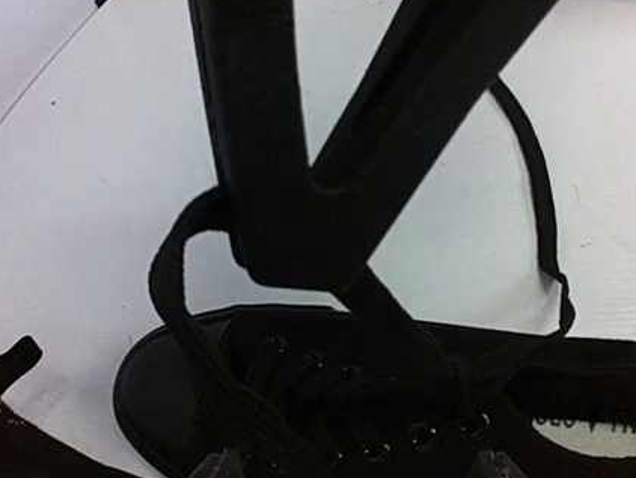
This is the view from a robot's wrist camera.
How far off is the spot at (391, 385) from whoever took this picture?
6.1 inches.
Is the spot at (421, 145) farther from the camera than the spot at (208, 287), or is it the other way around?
The spot at (208, 287).
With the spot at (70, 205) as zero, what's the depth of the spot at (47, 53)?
9.6 inches.
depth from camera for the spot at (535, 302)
8.3 inches.
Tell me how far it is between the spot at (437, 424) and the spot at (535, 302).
3.8 inches.
